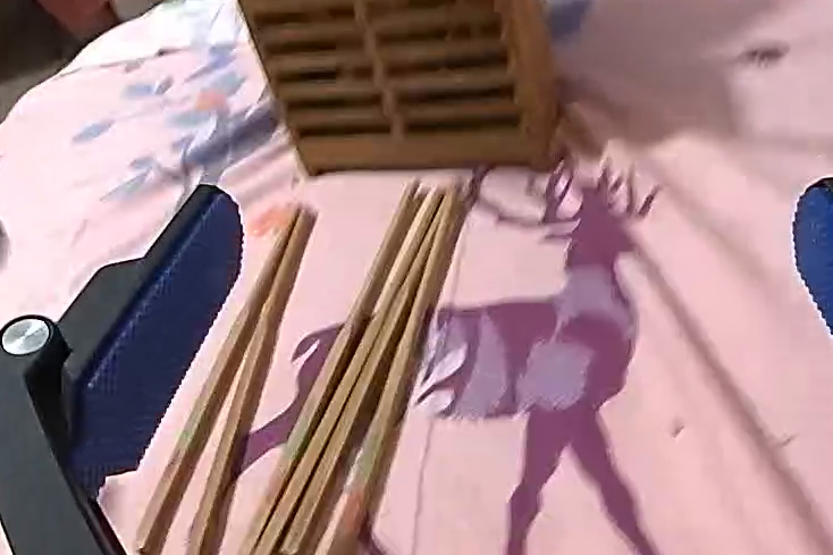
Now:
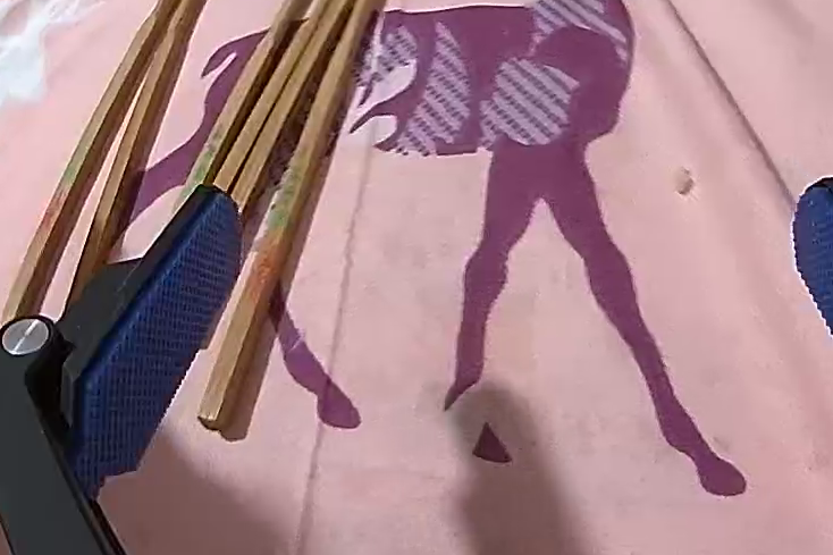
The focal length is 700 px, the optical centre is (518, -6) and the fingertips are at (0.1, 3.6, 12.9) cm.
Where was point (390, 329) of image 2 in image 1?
[453, 546]
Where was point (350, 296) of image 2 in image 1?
[422, 525]
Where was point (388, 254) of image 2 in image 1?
[450, 494]
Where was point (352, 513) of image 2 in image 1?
out of view
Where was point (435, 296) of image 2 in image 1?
[487, 521]
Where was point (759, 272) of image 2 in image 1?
[733, 491]
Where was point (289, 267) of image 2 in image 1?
[374, 505]
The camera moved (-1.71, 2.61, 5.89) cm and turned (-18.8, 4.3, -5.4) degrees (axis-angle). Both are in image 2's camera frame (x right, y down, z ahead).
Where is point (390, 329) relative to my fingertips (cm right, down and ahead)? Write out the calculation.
Match in image 1: (453, 546)
Lens distortion: too large to triangulate
Depth by eye ≈ 14.8 cm
Right of the camera ≈ -3.0 cm
Down from the camera ≈ 7.8 cm
Offset = (right, down, depth) - fingertips = (-3.0, 7.8, 14.8) - (0.1, 3.6, 12.9) = (-3.1, 4.2, 1.9) cm
Would the fingertips close on that exact spot? no
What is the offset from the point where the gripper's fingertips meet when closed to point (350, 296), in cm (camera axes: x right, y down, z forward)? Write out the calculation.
Match in image 1: (422, 525)
Lens distortion: too large to triangulate
Depth by eye ≈ 15.5 cm
Right of the camera ≈ -4.1 cm
Down from the camera ≈ 7.3 cm
Offset = (right, down, depth) - fingertips = (-4.1, 7.3, 15.5) - (0.1, 3.6, 12.9) = (-4.2, 3.7, 2.6) cm
Would the fingertips close on that exact spot? no
